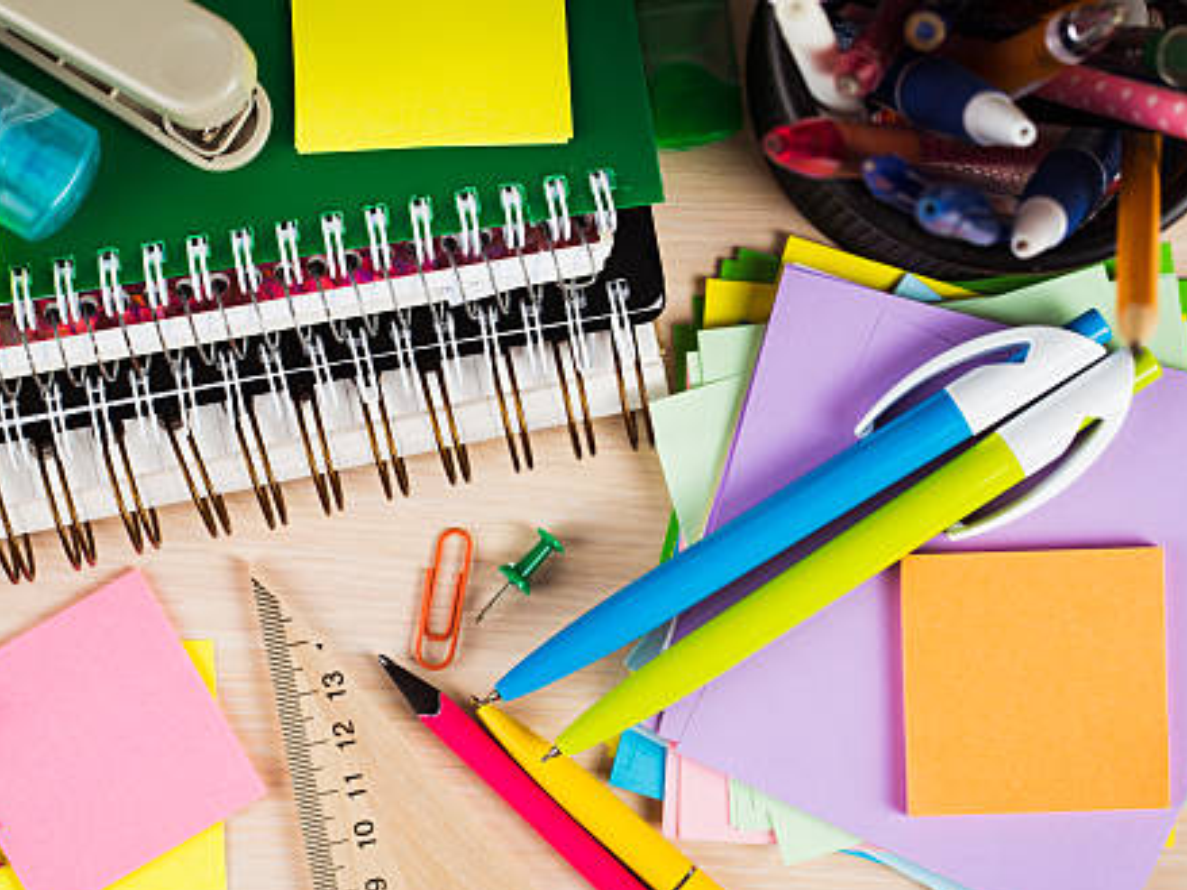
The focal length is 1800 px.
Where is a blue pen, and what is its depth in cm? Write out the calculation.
Pixel: (826, 490)
Opposite edges: (496, 696), (1101, 317)
Size in the image = √((1101 - 496)² + (696 - 317)²) = 714 px
Real size ≈ 13.4 cm
Distance = focal length × real size / size in the image = 1800 × 13.4 / 714 = 33.8 cm
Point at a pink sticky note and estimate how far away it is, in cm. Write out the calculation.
Pixel: (93, 745)
Opposite edges: (77, 604), (109, 883)
Size in the image = √((109 - 77)² + (883 - 604)²) = 281 px
Real size ≈ 5.6 cm
Distance = focal length × real size / size in the image = 1800 × 5.6 / 281 = 35.9 cm
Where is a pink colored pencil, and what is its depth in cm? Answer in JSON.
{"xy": [615, 880], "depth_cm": 35.7}
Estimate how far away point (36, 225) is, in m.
0.324
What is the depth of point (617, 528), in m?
0.362
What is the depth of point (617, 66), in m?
0.333
